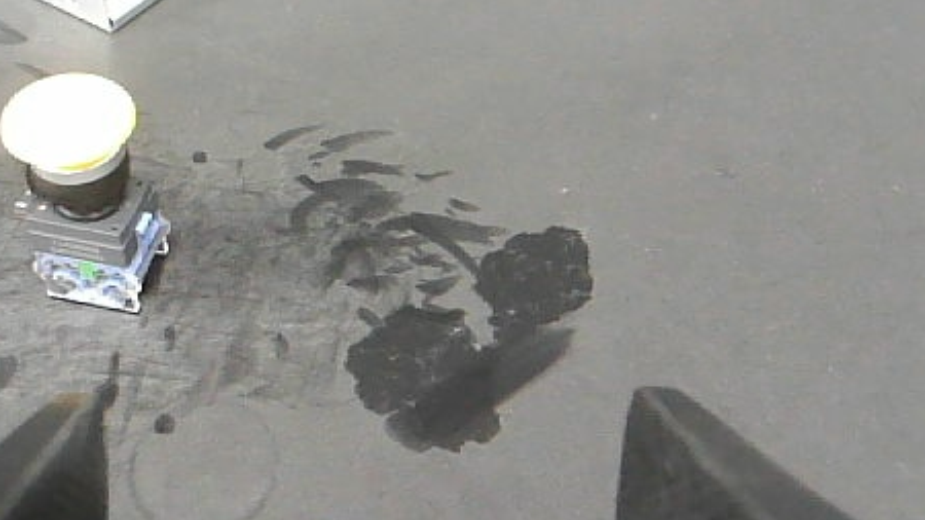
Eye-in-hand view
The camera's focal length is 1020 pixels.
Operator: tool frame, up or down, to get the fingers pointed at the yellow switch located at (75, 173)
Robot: down
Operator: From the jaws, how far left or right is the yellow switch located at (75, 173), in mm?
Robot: left by 82 millimetres
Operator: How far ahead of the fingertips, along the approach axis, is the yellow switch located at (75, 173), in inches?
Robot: 7.1 inches
